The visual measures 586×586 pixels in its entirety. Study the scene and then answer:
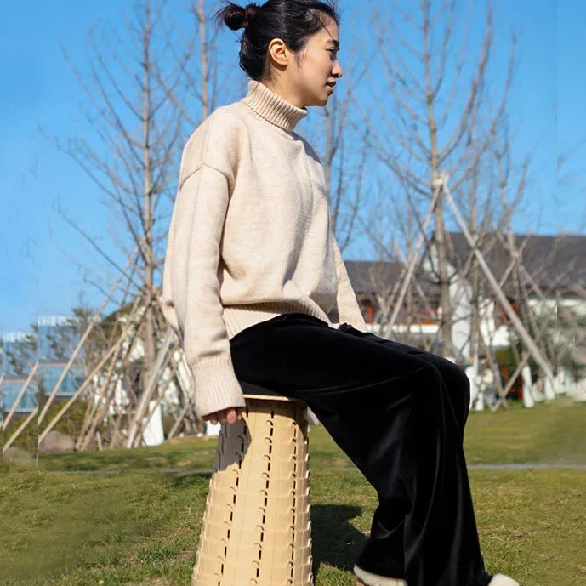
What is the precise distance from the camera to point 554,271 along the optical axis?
1.57m

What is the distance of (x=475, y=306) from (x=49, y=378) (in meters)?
3.81

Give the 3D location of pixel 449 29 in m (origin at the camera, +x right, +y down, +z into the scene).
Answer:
(0.90, -1.51, 5.09)

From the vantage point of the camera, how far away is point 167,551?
6.79 feet

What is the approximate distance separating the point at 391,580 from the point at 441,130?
4981 millimetres

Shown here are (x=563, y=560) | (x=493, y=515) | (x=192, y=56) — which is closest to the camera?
(x=563, y=560)

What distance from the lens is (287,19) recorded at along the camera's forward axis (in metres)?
1.78

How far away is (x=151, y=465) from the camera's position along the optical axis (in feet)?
12.4

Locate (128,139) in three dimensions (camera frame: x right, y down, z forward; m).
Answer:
(-0.99, -0.93, 5.33)

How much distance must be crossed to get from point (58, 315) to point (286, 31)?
268cm

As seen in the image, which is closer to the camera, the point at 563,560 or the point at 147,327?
the point at 563,560

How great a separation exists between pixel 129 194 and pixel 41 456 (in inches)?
93.2

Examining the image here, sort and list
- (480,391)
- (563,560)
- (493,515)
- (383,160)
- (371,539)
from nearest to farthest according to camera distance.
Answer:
(563,560) < (371,539) < (493,515) < (383,160) < (480,391)

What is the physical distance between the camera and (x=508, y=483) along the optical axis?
304 centimetres

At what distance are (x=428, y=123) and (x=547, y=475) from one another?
392 cm

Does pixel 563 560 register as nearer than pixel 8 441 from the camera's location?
Yes

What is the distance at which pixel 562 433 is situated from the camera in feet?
3.70

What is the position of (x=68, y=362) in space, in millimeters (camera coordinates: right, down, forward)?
(-1248, 388, 4883)

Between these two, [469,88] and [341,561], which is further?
[469,88]

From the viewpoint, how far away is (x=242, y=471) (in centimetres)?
166

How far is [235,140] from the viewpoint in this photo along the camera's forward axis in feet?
5.60

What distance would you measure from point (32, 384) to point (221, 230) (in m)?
0.66

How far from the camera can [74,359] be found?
16.6ft
